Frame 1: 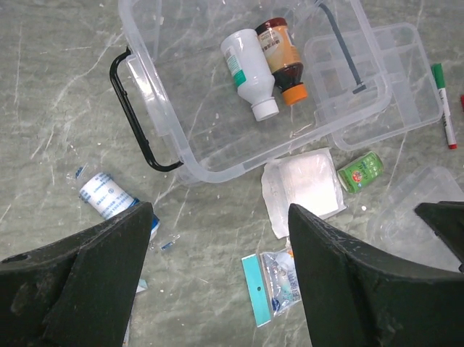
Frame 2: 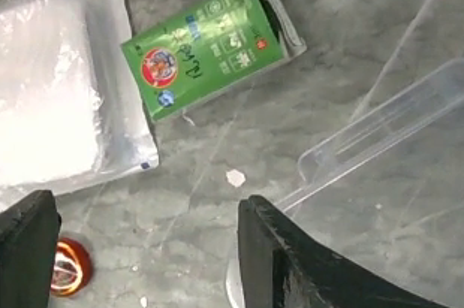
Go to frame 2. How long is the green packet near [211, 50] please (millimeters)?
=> 63 millimeters.
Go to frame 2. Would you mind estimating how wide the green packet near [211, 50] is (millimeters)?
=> 33 millimeters.
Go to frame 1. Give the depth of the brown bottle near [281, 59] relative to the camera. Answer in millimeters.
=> 330 millimeters.
